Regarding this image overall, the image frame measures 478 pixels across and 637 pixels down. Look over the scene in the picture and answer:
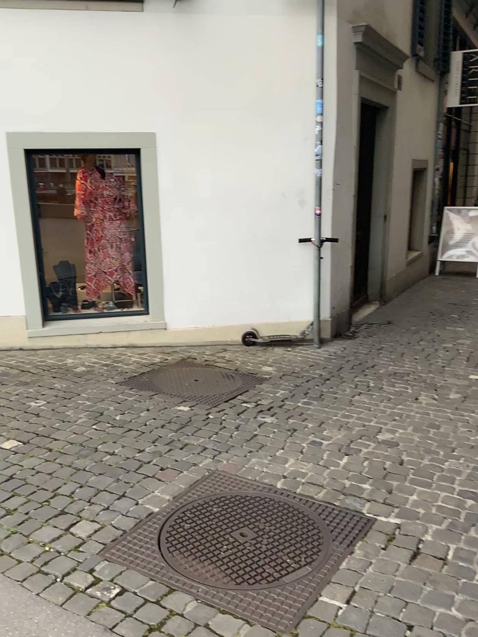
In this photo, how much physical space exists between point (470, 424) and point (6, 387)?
3.01 m

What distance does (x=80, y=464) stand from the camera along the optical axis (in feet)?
9.67

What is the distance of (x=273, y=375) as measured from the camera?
4619 mm

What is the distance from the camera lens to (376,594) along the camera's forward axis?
201 cm

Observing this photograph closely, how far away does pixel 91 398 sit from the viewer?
3.89 meters

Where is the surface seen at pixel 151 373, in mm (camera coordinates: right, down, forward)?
(-663, 417, 4578)

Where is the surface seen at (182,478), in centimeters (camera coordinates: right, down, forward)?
(-26, 76, 284)

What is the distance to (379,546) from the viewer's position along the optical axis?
2295mm

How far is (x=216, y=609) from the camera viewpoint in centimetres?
193

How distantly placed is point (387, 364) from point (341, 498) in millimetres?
2373

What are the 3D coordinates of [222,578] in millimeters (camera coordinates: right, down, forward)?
(-57, 909, 2108)

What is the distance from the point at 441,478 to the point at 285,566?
1103 millimetres

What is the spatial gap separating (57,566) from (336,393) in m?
2.43

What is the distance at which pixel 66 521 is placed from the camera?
246 centimetres

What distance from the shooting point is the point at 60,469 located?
9.46 ft

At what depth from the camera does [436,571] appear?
2.13 m

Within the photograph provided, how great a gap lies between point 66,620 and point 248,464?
4.29ft
